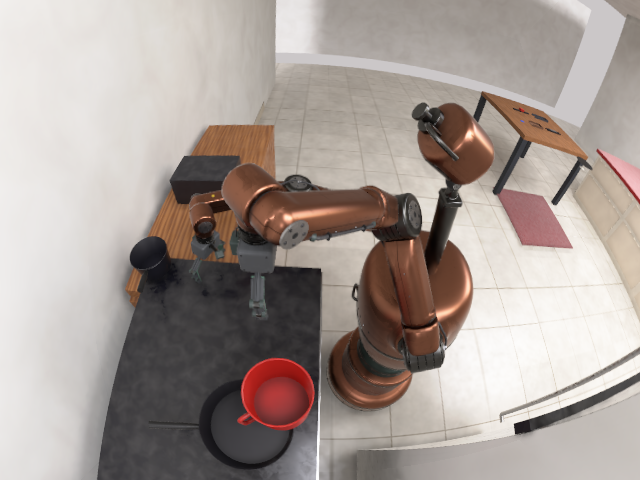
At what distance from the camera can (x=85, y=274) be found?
788 millimetres

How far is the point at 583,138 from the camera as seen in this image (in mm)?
4663

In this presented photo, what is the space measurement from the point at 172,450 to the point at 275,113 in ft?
13.173

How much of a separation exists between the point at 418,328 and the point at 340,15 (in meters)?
7.211

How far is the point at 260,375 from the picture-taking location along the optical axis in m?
0.673

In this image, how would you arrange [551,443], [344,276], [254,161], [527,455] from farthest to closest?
[344,276] > [254,161] > [527,455] > [551,443]

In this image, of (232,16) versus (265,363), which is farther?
(232,16)

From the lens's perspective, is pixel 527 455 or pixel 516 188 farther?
pixel 516 188

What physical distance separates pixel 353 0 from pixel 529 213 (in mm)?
5858

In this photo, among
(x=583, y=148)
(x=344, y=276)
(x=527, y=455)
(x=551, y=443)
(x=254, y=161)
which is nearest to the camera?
(x=551, y=443)

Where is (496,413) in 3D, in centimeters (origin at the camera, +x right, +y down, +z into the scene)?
(120.9, 118.8, 152.6)

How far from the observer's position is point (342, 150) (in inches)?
130.44

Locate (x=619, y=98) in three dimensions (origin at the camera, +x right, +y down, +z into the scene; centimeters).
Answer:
(624.6, -295.1, 333.3)

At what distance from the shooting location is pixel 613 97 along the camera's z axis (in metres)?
3.494

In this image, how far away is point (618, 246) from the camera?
7.886 ft

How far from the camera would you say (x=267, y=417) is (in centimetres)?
67.2

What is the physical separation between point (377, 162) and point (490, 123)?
302.7 centimetres

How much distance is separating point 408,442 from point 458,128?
1754mm

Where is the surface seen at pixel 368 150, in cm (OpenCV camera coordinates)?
(57.4, -106.0, 335.9)

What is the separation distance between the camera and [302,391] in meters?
0.727

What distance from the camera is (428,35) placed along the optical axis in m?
5.640

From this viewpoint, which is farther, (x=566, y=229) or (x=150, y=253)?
(x=566, y=229)

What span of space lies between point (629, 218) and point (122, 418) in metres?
4.814
